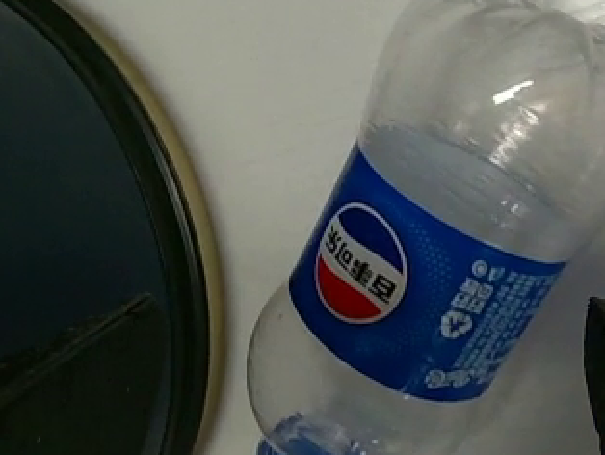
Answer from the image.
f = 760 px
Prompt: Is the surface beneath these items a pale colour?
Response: Yes, it's whitish.

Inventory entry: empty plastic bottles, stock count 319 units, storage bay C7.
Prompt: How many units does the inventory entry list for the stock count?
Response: The inventory entry lists a stock count of 319 units.

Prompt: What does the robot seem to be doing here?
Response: Possibly approaching a plastic bottle.

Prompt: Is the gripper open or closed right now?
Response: I can't tell for sure, because the gripper's jaws aren't clearly visible in this view.

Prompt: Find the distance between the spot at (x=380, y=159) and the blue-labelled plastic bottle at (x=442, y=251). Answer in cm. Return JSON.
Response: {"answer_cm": 2.3}

